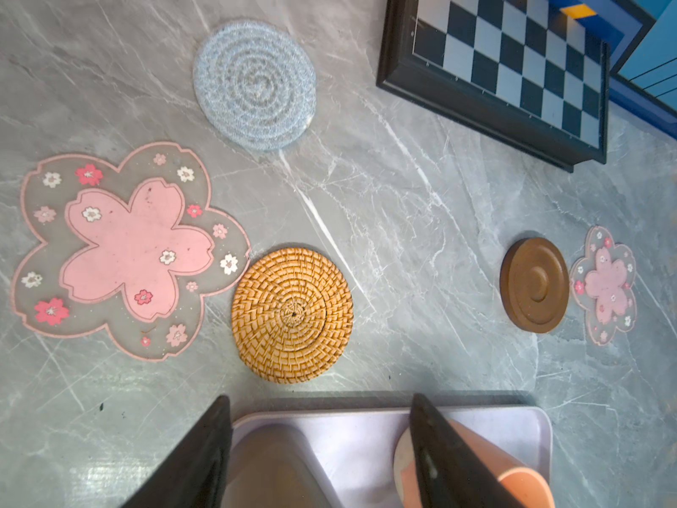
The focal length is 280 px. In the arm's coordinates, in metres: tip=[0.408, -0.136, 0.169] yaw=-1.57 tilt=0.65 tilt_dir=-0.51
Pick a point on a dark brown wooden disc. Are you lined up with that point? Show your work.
Dark brown wooden disc: pixel (533, 267)
Spot straight below the gripper: (254, 332)
Gap right in the picture: about 0.334 m
Gap up in the picture: about 0.053 m
Picture right, in the arm's axes = (cos(yaw), sin(yaw)) = (cos(-1.57), sin(-1.57)) = (0.001, -1.000)
Picture up, in the arm's axes = (-sin(yaw), cos(yaw)) = (1.000, 0.001)
Move = gap right * picture right + gap up * picture up = 0.334 * (0.001, -1.000) + 0.053 * (1.000, 0.001) = (0.053, -0.334) m
Goal = tip + move = (0.408, -0.136) + (0.053, -0.334) = (0.461, -0.470) m
Length of the move = sqrt(0.053^2 + (-0.334)^2) = 0.338 m
Lined up (within 0.02 m)? 0.338 >= 0.02, so no
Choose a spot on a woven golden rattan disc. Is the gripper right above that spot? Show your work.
Woven golden rattan disc: pixel (293, 316)
Spot straight below the gripper: (254, 332)
Gap right in the picture: about 0.034 m
Gap up in the picture: about 0.011 m
Picture right, in the arm's axes = (cos(yaw), sin(yaw)) = (cos(-1.57), sin(-1.57)) = (0.001, -1.000)
Picture up, in the arm's axes = (-sin(yaw), cos(yaw)) = (1.000, 0.001)
Move = gap right * picture right + gap up * picture up = 0.034 * (0.001, -1.000) + 0.011 * (1.000, 0.001) = (0.011, -0.034) m
Goal = tip + move = (0.408, -0.136) + (0.011, -0.034) = (0.419, -0.170) m
Length of the move = sqrt(0.011^2 + (-0.034)^2) = 0.036 m
Lined up (within 0.02 m)? 0.036 >= 0.02, so no
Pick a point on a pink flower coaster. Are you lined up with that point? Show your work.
Pink flower coaster: pixel (138, 249)
Spot straight below the gripper: (254, 332)
Gap right in the picture: about -0.086 m
Gap up in the picture: about 0.062 m
Picture right, in the arm's axes = (cos(yaw), sin(yaw)) = (cos(-1.57), sin(-1.57)) = (0.001, -1.000)
Picture up, in the arm's axes = (-sin(yaw), cos(yaw)) = (1.000, 0.001)
Move = gap right * picture right + gap up * picture up = -0.086 * (0.001, -1.000) + 0.062 * (1.000, 0.001) = (0.062, 0.086) m
Goal = tip + move = (0.408, -0.136) + (0.062, 0.086) = (0.470, -0.050) m
Length of the move = sqrt(0.062^2 + 0.086^2) = 0.106 m
Lined up (within 0.02 m)? 0.106 >= 0.02, so no
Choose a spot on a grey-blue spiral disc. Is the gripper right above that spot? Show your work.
Grey-blue spiral disc: pixel (254, 71)
Spot straight below the gripper: (254, 332)
Gap right in the picture: about -0.004 m
Gap up in the picture: about 0.211 m
Picture right, in the arm's axes = (cos(yaw), sin(yaw)) = (cos(-1.57), sin(-1.57)) = (0.001, -1.000)
Picture up, in the arm's axes = (-sin(yaw), cos(yaw)) = (1.000, 0.001)
Move = gap right * picture right + gap up * picture up = -0.004 * (0.001, -1.000) + 0.211 * (1.000, 0.001) = (0.211, 0.004) m
Goal = tip + move = (0.408, -0.136) + (0.211, 0.004) = (0.619, -0.132) m
Length of the move = sqrt(0.211^2 + 0.004^2) = 0.211 m
Lined up (within 0.02 m)? 0.211 >= 0.02, so no
